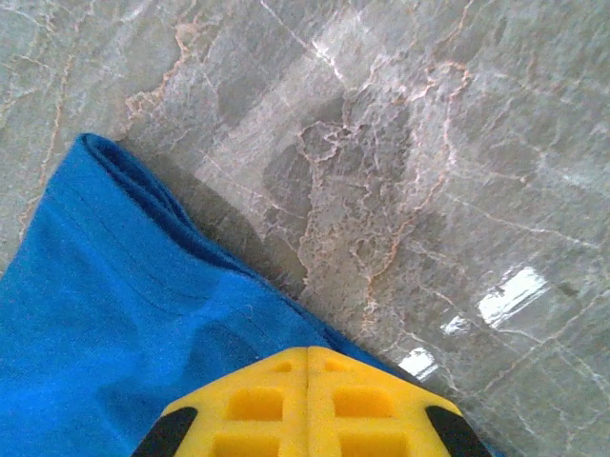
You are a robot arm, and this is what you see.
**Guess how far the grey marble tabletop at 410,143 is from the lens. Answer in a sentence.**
Measured from the camera, the grey marble tabletop at 410,143 is 3.8 inches away.

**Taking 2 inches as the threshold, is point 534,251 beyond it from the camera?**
yes

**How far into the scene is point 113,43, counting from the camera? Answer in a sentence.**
The estimated depth of point 113,43 from the camera is 3.9 inches.

